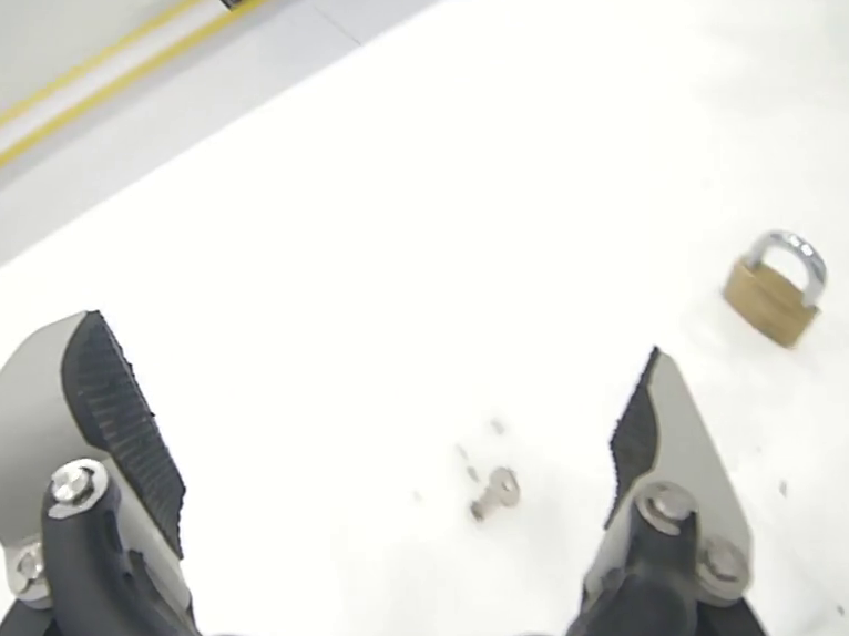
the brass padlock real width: 1.7 inches.
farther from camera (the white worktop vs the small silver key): The white worktop.
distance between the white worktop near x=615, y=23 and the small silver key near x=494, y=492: 15.2 inches.
